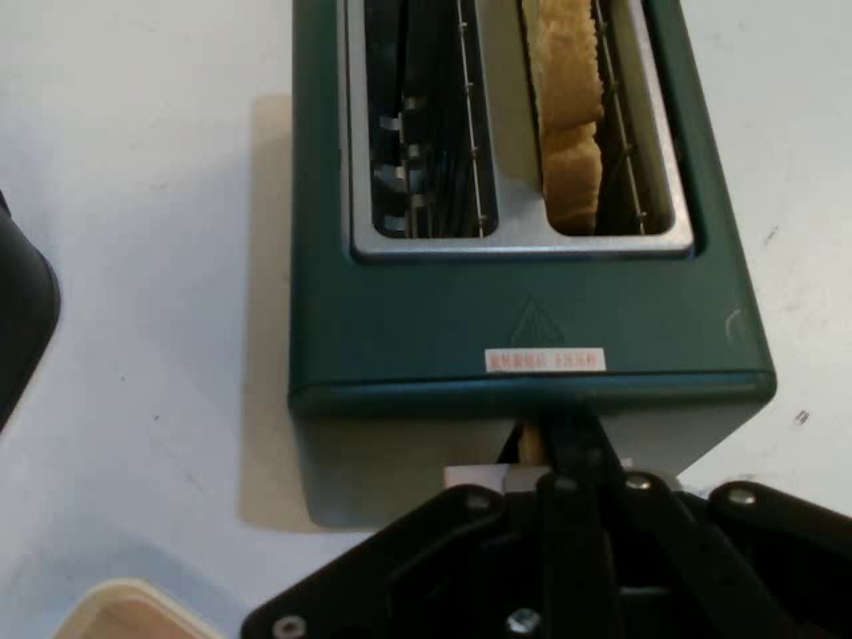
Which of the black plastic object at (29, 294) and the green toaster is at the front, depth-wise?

The green toaster

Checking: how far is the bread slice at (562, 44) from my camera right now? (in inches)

7.6 in

